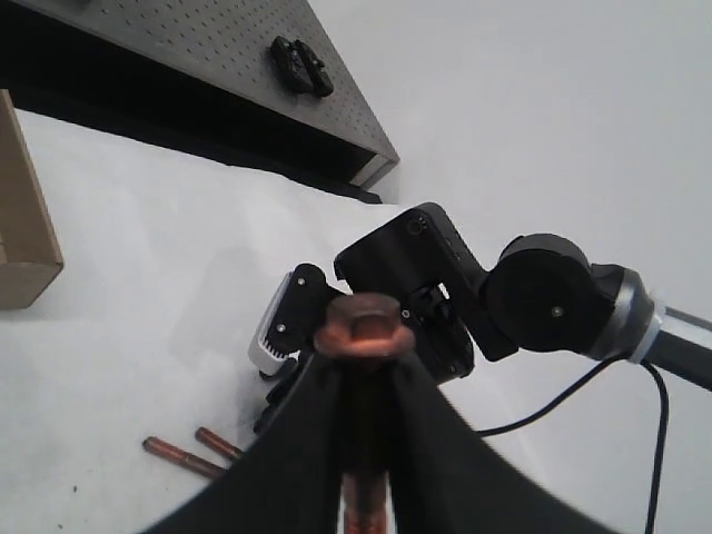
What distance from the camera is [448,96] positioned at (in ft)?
2.915

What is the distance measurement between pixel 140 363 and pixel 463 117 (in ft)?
2.107

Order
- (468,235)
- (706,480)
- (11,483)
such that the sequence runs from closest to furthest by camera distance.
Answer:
1. (11,483)
2. (706,480)
3. (468,235)

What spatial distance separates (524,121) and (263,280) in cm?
47.8

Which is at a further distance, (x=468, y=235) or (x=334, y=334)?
(x=468, y=235)

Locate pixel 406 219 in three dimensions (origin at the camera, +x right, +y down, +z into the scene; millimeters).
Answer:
(32, -15, 349)

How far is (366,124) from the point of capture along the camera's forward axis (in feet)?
2.997

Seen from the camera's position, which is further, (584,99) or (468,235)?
(468,235)

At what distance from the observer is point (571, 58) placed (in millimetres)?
774

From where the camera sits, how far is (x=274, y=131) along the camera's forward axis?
70.9cm

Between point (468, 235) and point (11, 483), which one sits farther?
point (468, 235)

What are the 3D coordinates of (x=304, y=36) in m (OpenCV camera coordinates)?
(-0.089, -0.353, 0.939)

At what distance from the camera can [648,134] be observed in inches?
27.95

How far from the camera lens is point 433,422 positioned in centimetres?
8.6

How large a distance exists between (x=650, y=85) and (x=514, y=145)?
7.32 inches

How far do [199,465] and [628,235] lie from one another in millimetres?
591

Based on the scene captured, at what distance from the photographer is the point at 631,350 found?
0.335 metres

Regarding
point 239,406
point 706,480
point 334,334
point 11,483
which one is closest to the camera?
point 334,334

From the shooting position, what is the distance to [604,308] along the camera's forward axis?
12.64 inches

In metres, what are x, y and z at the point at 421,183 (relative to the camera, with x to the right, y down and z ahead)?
(0.107, -0.101, 0.909)

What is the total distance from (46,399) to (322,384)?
0.299 meters

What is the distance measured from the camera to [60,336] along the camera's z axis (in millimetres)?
361

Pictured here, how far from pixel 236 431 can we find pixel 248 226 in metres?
0.237
